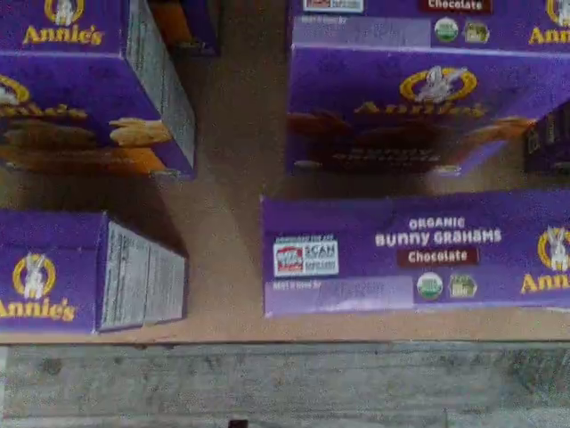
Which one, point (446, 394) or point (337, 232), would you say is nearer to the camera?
point (337, 232)

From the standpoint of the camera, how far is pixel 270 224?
0.678 feet

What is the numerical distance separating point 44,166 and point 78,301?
0.213m

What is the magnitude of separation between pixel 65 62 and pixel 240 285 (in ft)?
0.720

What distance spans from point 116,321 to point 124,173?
194mm

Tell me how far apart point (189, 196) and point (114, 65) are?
0.628ft

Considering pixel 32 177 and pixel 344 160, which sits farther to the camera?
pixel 32 177

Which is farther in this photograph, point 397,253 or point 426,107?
point 426,107

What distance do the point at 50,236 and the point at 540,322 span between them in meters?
0.353

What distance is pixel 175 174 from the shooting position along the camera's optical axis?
0.398m

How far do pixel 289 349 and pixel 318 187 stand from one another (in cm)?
14.6

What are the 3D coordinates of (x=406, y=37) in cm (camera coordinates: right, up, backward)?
(4.7, 7.6, -22.1)

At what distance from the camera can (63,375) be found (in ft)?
1.495

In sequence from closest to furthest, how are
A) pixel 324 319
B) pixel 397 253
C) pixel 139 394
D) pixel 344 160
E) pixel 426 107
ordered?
pixel 397 253 → pixel 426 107 → pixel 344 160 → pixel 324 319 → pixel 139 394

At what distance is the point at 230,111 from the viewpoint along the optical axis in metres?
0.422

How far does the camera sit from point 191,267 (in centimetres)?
40.4

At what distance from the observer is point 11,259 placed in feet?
0.663

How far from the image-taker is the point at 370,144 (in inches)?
13.26

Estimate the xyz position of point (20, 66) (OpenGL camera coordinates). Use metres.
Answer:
(-0.114, 0.065, -0.225)

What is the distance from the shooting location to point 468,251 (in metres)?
0.205

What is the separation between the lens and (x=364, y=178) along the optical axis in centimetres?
41.7

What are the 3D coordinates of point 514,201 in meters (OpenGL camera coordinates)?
(0.086, 0.009, -0.210)

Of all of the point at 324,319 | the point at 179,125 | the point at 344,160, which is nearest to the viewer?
the point at 179,125
